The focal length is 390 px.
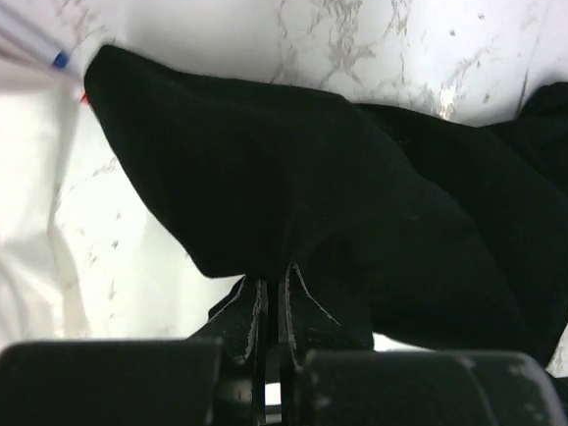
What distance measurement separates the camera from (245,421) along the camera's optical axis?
5.9cm

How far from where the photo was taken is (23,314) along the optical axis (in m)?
0.24

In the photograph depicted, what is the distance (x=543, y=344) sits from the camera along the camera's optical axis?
333mm

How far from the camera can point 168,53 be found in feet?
0.80

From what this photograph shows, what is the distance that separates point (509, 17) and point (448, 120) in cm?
7.9

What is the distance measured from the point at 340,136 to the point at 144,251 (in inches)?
6.78

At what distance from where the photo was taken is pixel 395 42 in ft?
0.88

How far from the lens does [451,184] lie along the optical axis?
30.0 cm

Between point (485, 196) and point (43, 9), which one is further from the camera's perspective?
point (485, 196)

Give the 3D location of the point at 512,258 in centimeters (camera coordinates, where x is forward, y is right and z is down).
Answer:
(31.5, 18.8, 3.8)

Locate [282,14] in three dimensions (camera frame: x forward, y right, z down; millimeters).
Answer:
(247, -1, -127)

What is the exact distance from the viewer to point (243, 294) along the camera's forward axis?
4.44 inches

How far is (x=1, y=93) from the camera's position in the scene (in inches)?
7.56

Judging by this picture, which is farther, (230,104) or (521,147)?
(521,147)

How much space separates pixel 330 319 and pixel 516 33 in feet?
0.96

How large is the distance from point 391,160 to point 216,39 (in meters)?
0.13

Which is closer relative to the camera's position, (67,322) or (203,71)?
(203,71)

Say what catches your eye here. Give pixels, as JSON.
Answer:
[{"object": "cloth", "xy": [333, 191]}]
